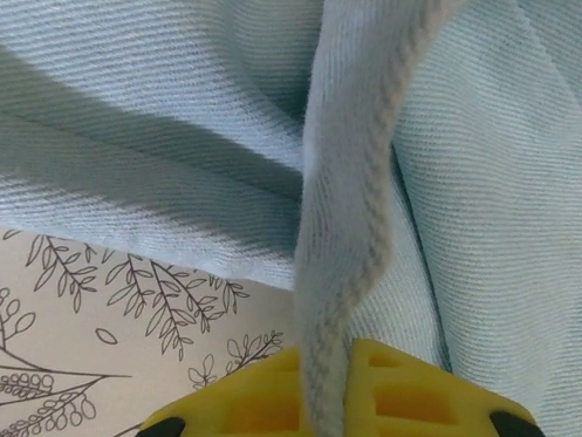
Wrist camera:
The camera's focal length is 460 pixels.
Checking the trousers at (535, 149) against the spot at (324, 389), the farther from the camera turns out to be the trousers at (535, 149).
Between the spot at (349, 281) and the spot at (185, 171), the one closer to the camera is the spot at (349, 281).
The image puts the spot at (38, 128) at a depth of 0.098 m.
